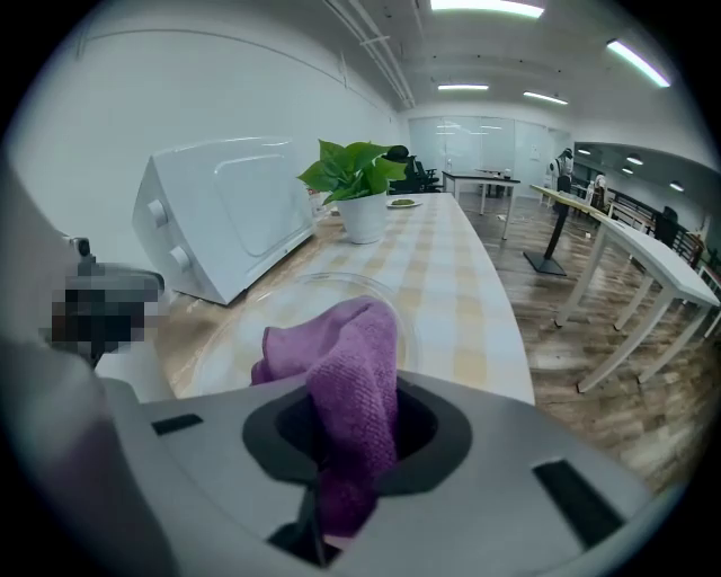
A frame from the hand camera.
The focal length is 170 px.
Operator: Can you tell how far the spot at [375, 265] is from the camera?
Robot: 27.7 centimeters.
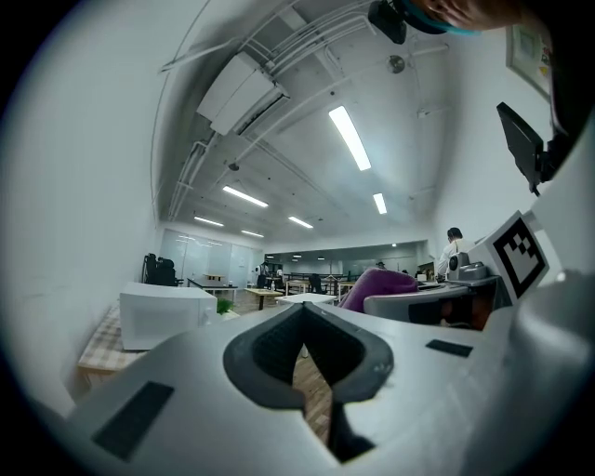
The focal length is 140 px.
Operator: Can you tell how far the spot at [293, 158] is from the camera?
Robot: 272.2 centimeters.
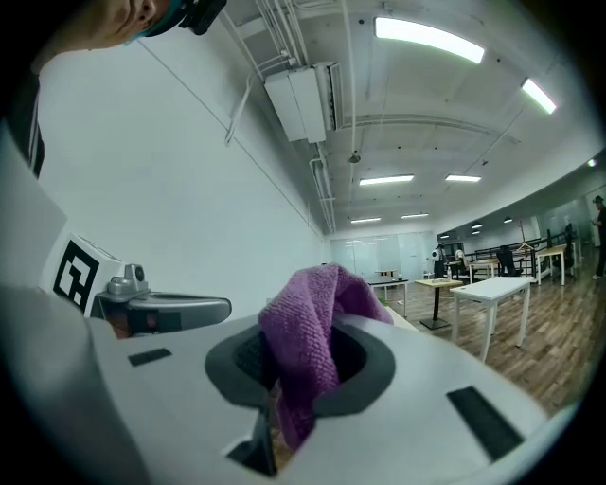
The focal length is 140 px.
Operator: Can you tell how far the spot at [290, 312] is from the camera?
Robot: 6.0 centimeters.
